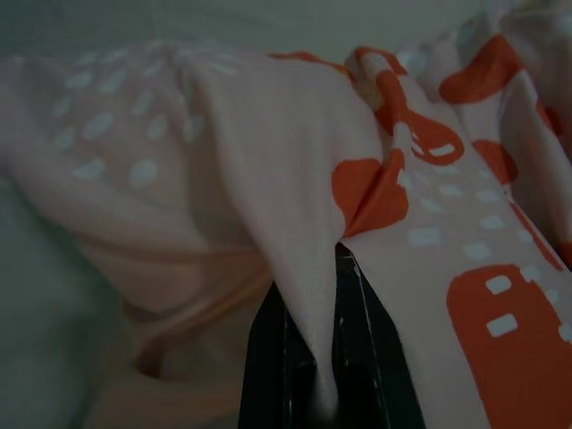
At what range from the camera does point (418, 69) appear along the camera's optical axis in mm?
218

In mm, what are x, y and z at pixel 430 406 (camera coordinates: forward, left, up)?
(77, -30, -41)

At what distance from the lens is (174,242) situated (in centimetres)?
11.7

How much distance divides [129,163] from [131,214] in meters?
0.020

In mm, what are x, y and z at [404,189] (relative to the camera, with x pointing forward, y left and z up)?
(125, -39, 9)

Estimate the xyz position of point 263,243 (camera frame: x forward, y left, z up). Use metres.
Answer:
(0.084, 0.006, -0.007)

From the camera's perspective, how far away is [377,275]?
0.098 m

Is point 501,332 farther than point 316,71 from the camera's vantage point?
No

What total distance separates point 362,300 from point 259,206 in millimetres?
32

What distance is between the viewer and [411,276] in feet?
0.340

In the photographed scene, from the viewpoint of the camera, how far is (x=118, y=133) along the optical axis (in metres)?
0.135

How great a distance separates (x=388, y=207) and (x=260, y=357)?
66 millimetres

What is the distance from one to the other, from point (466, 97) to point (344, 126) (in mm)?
104

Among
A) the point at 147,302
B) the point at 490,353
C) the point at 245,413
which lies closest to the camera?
the point at 245,413

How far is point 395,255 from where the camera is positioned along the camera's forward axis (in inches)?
4.23

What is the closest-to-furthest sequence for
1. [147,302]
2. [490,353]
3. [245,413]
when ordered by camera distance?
[245,413] < [490,353] < [147,302]

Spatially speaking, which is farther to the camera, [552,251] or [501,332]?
[552,251]

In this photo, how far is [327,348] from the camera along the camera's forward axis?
72 millimetres

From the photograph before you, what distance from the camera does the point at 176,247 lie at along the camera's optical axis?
0.383 feet

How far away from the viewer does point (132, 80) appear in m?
0.143

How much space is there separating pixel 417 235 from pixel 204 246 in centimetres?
6.7

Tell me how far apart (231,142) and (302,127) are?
0.024 metres

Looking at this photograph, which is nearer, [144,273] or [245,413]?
[245,413]
